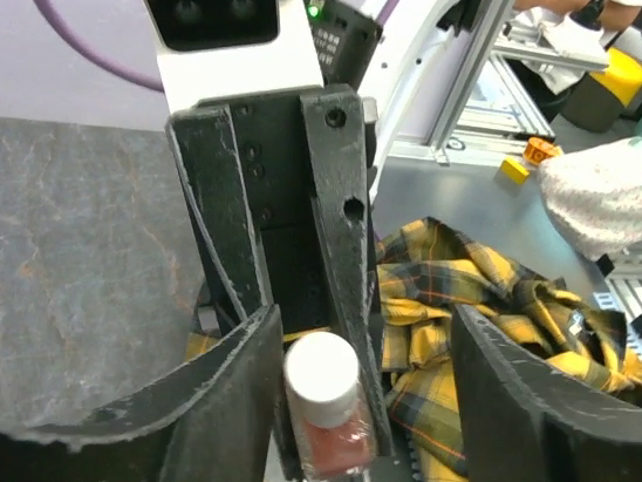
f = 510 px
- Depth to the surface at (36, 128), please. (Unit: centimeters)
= 72.0
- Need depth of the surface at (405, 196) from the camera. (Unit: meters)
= 0.783
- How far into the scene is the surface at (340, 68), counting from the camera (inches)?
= 10.1
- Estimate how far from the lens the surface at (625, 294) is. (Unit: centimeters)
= 73.0
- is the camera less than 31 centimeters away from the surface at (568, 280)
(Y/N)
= N
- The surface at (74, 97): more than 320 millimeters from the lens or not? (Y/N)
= Y
